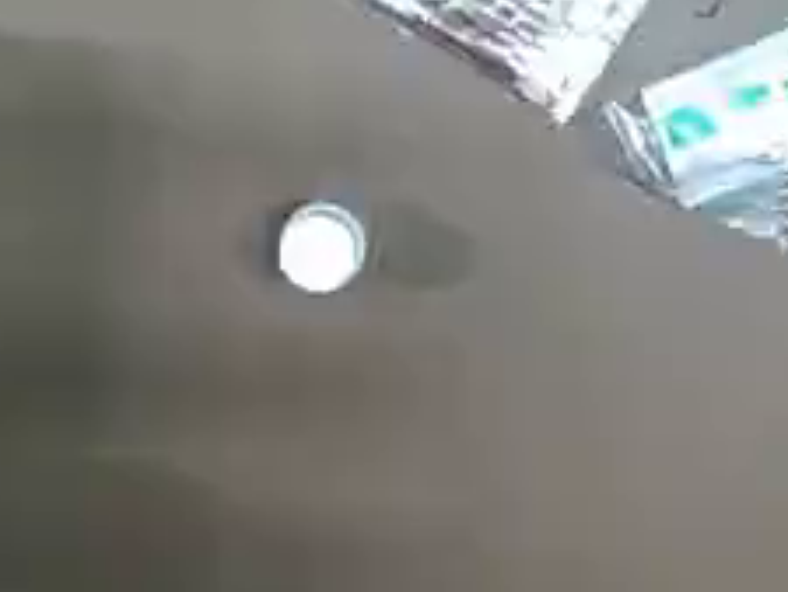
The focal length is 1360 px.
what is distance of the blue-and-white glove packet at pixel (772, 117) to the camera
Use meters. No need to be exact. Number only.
0.55
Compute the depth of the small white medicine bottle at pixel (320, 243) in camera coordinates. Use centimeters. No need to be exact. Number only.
51
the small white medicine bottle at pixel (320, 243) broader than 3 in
no
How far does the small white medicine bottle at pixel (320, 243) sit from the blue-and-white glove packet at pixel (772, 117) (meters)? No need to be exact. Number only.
0.19
